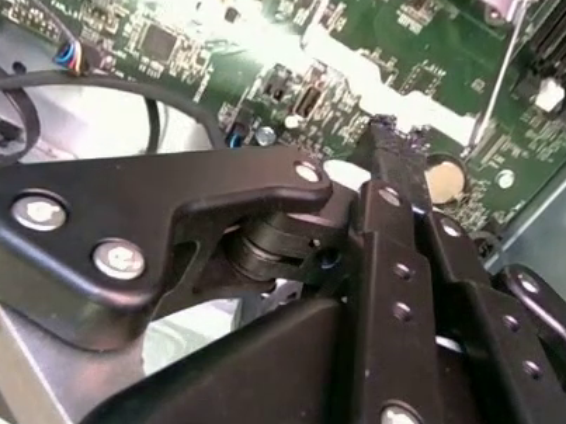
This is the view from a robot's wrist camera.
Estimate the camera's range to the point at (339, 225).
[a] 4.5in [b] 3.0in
[a]
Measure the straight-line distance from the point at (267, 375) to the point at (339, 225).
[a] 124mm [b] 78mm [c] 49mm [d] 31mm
[c]
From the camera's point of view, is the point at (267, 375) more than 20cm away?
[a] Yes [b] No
[b]
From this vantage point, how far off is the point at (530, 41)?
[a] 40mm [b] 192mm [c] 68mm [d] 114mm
[b]
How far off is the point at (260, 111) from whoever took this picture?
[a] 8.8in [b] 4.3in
[a]
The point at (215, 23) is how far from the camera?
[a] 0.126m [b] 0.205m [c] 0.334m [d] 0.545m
[b]
